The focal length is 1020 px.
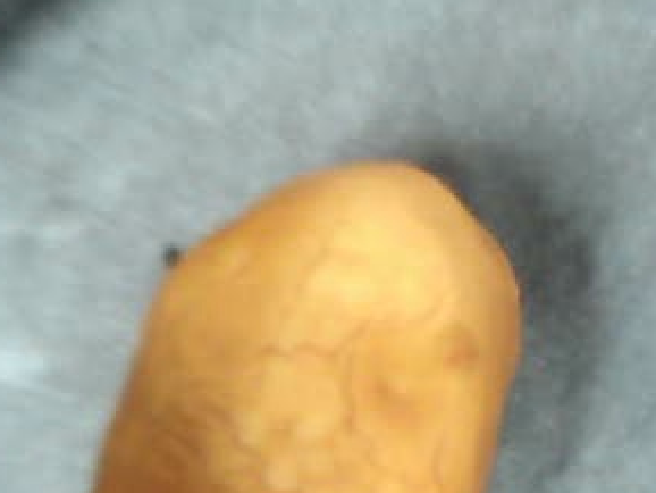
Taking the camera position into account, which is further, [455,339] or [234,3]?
[234,3]

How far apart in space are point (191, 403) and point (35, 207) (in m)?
0.075

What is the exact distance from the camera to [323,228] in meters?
0.138

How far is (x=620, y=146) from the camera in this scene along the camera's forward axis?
178 mm

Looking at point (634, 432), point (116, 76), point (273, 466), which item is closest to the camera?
point (273, 466)

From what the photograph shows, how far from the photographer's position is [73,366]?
0.607 feet

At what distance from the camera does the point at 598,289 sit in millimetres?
175

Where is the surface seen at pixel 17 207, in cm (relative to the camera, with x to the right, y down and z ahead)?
(-5.8, -0.7, 19.1)

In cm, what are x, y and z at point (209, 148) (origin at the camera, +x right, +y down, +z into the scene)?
(-2.1, -1.8, 18.7)

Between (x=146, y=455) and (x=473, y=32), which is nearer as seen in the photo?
(x=146, y=455)

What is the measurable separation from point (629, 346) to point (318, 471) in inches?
2.88

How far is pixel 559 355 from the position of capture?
0.174 metres

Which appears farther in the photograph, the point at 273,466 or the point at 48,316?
the point at 48,316

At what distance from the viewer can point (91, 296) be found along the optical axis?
0.186 meters

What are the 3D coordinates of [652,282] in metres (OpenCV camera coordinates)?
(0.055, 0.006, 0.174)

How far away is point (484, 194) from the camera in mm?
180

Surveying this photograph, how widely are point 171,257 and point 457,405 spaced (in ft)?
0.243

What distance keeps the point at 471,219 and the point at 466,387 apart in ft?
0.088

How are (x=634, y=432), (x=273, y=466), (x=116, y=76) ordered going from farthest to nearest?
(x=116, y=76) > (x=634, y=432) > (x=273, y=466)

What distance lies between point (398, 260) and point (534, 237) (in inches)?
1.98

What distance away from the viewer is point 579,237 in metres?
0.177

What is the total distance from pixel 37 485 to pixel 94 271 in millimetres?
40

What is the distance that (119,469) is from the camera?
138 mm
